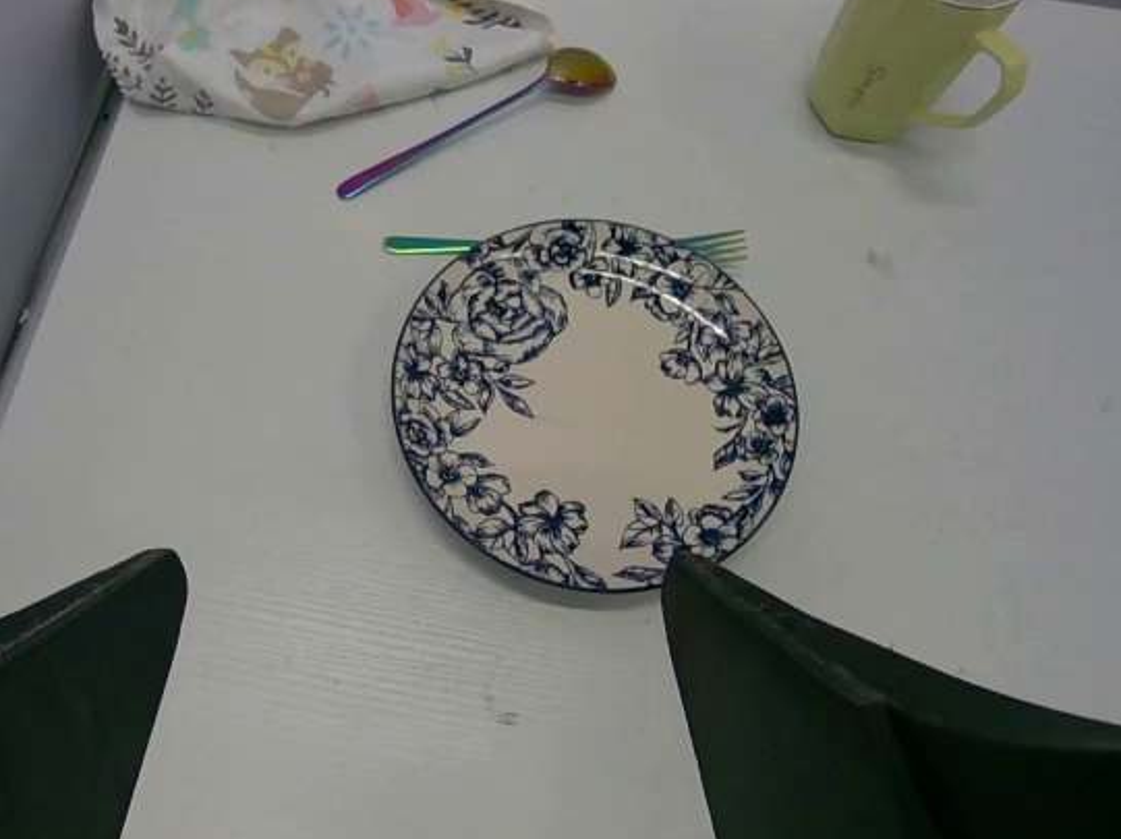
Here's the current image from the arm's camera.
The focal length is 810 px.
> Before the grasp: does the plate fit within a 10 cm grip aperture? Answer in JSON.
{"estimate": false}
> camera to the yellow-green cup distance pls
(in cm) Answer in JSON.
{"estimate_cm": 43.1}
